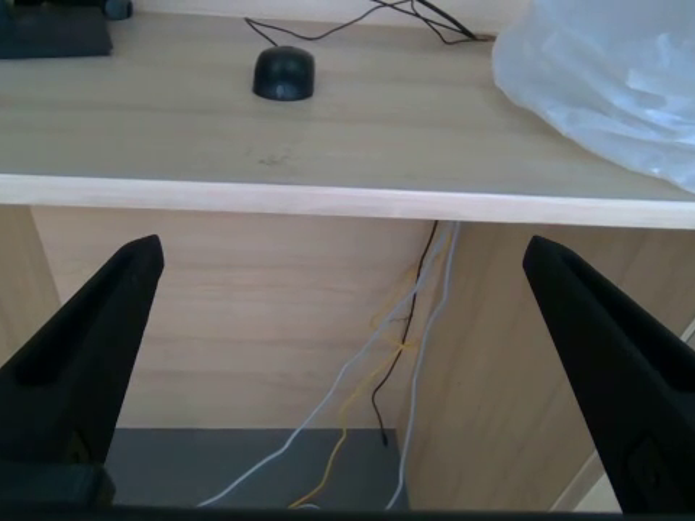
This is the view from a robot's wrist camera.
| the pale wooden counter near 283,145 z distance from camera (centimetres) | 29.0 |
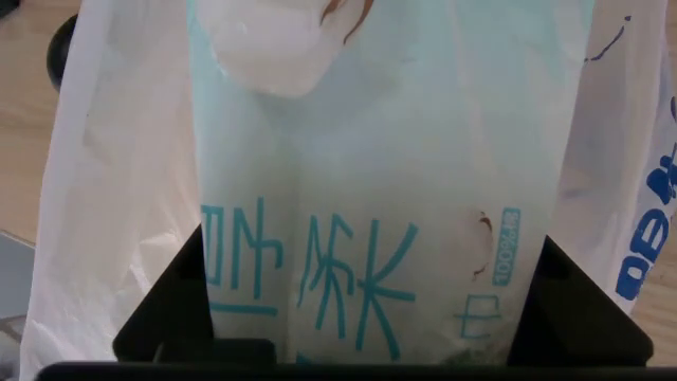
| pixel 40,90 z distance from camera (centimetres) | 36.0 |
